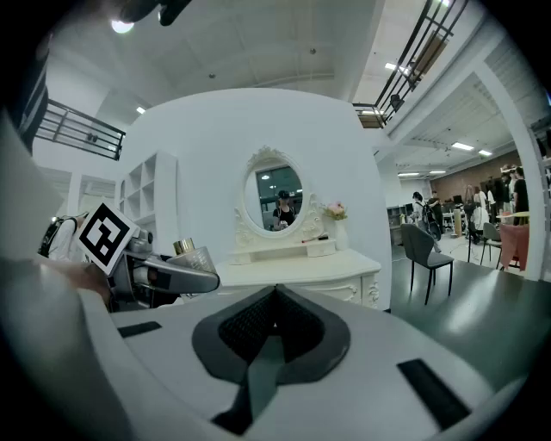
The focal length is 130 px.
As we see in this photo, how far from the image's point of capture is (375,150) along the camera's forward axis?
2.528 metres

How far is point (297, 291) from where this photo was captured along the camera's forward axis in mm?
93

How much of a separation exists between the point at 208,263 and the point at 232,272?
591 mm

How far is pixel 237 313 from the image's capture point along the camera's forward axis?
2.43 inches

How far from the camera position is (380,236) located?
84.4 cm

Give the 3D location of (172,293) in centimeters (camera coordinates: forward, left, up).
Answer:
(11.9, 12.3, -8.6)

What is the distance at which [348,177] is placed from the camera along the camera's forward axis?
890 millimetres

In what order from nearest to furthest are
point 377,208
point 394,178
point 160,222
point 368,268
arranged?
point 368,268 → point 377,208 → point 160,222 → point 394,178

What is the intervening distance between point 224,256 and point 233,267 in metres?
0.265

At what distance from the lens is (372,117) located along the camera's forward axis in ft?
7.284

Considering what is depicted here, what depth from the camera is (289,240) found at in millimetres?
903

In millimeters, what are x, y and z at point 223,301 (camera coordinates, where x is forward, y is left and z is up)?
(75, 35, -53)

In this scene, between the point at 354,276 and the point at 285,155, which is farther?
the point at 285,155

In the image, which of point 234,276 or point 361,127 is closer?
point 234,276

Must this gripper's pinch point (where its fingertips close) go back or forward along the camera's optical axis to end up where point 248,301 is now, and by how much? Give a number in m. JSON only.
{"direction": "back", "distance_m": 0.030}

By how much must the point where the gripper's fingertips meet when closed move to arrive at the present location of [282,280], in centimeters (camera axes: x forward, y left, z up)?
(42.4, -3.7, -20.3)

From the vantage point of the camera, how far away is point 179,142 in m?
1.147

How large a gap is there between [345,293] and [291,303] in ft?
1.810

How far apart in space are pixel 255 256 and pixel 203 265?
0.738 meters

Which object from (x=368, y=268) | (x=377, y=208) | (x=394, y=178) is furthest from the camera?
(x=394, y=178)

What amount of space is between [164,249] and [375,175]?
190.3 centimetres

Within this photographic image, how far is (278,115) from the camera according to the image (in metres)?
0.978

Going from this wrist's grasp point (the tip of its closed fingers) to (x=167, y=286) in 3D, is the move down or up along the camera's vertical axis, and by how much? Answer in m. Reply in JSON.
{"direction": "down", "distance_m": 0.022}

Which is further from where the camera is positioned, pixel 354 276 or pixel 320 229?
pixel 320 229

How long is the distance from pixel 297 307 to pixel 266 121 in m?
1.319

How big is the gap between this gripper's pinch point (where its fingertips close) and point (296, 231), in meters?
0.807

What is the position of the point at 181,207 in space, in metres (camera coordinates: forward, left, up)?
(1.111, 0.927, 0.134)
